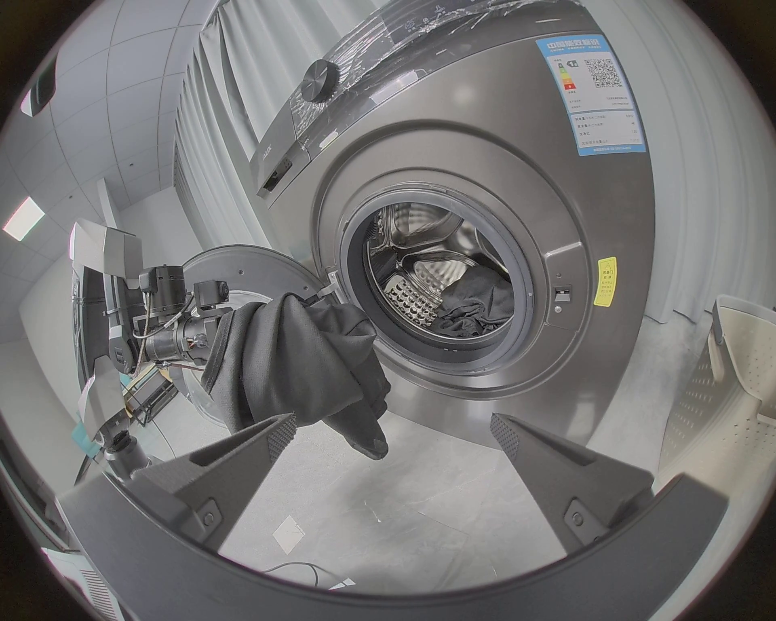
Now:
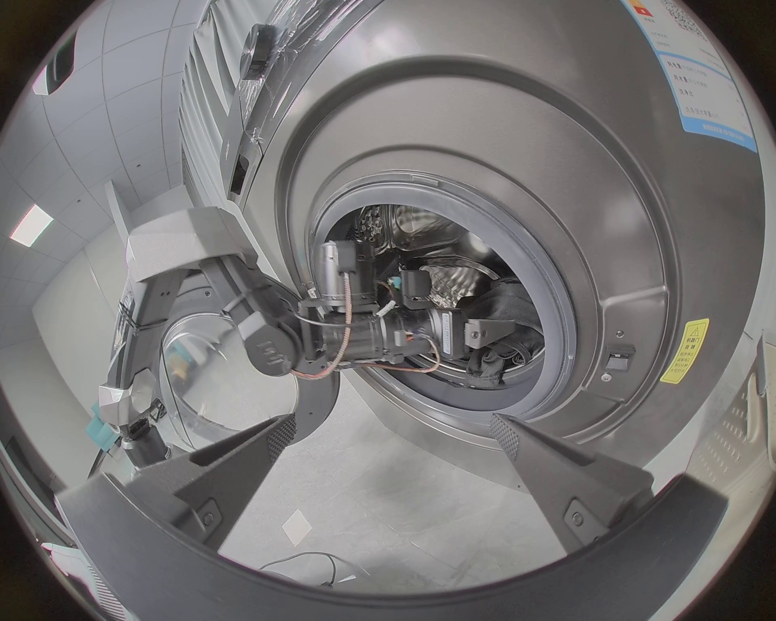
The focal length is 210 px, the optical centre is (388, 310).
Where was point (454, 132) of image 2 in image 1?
[456, 163]
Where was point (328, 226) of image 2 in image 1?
[361, 218]
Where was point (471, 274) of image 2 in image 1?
[459, 266]
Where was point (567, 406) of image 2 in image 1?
[537, 340]
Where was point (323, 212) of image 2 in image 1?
[359, 207]
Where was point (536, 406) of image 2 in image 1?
[515, 345]
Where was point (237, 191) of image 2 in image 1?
[269, 187]
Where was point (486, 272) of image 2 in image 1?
[471, 264]
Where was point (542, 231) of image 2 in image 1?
[503, 217]
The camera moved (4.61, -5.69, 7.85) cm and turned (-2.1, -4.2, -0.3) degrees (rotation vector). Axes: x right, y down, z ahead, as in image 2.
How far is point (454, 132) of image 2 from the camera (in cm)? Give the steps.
In image 1: (456, 163)
Lens distortion: too large to triangulate
Depth by eye ≈ 9.3 cm
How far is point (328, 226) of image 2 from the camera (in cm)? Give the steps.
In image 1: (361, 218)
Lens distortion: small
With the camera's turn undone = (361, 218) rotated by (2.1, 4.2, 0.3) degrees = (377, 209)
Disparity in x = 377 - 328 = 49 px
Pixels from centre = 377 - 388 = -11 px
Depth = (focal length * move right - pixels from centre * move ahead) / disparity = (210 * 4.61 - (-11) * 7.85) / 49 = (968.1 - (-86.35)) / 49 = 1054.45 / 49 = 21.5 cm
